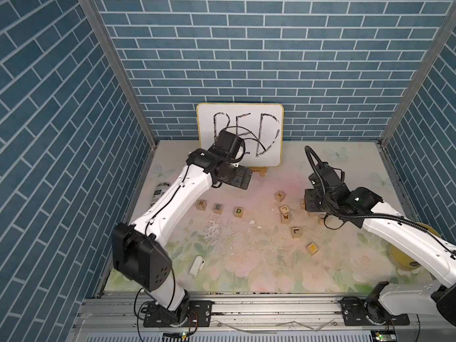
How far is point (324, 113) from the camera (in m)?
1.139
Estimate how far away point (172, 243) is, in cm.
89.7
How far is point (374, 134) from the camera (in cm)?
125.4
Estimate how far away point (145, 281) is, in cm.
45.1
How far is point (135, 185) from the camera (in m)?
1.115
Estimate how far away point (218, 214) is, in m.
0.975
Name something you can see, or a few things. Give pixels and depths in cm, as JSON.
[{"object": "wooden block purple L", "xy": [296, 232], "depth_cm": 90.3}, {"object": "small white bottle", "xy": [199, 262], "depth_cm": 82.0}, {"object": "wooden block letter X", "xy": [279, 196], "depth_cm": 99.9}, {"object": "wooden block yellow letter", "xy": [312, 248], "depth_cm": 85.9}]
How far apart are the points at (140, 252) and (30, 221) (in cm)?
39.4
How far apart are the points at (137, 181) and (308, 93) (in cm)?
88.0
